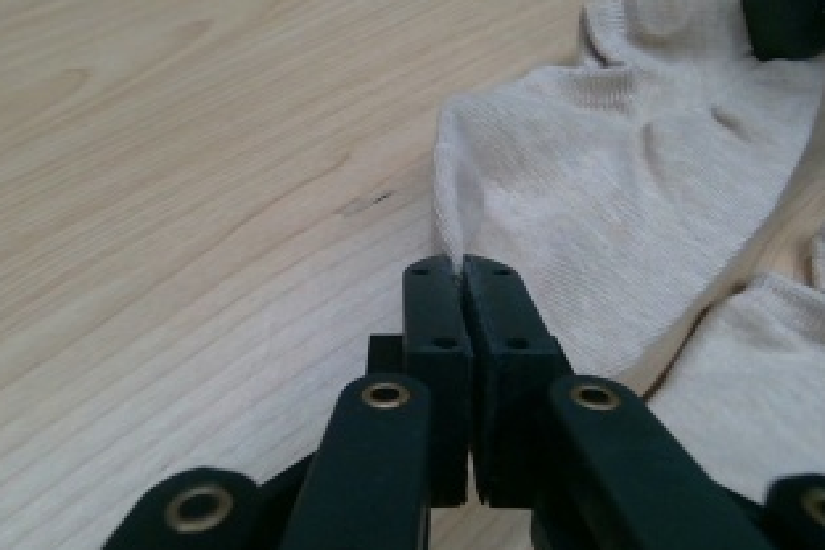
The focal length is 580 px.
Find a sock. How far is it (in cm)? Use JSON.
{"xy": [614, 162], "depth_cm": 16.8}
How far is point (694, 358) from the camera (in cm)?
14.9
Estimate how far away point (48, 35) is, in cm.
21.9
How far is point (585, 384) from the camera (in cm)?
7.4
